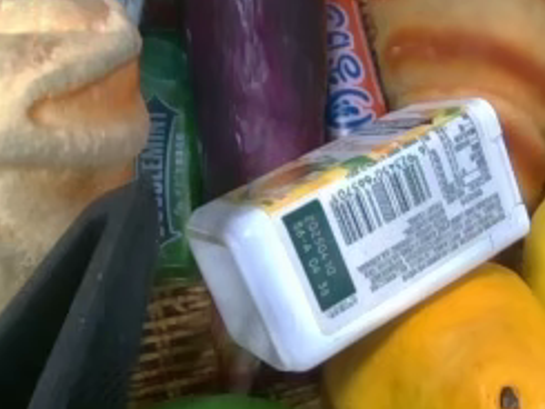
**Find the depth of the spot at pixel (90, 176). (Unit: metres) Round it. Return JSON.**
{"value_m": 0.13}

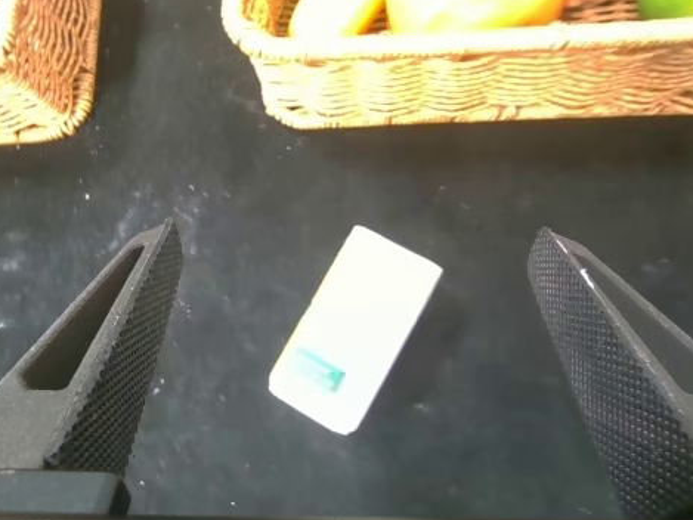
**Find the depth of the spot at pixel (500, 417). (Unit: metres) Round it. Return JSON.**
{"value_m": 0.23}

